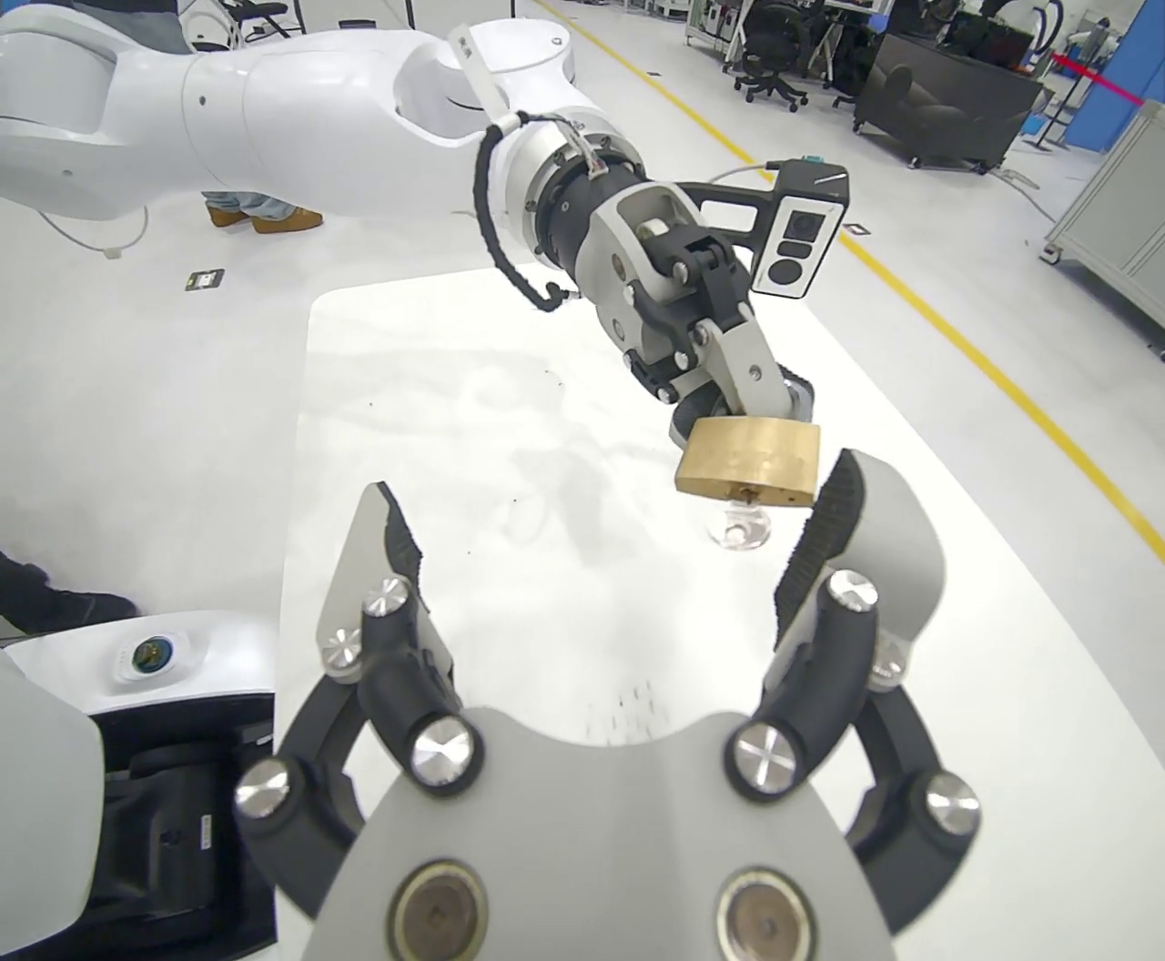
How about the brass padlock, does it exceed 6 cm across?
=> No.
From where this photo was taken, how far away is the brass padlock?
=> 15.3 cm.
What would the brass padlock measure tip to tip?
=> 4.5 cm.
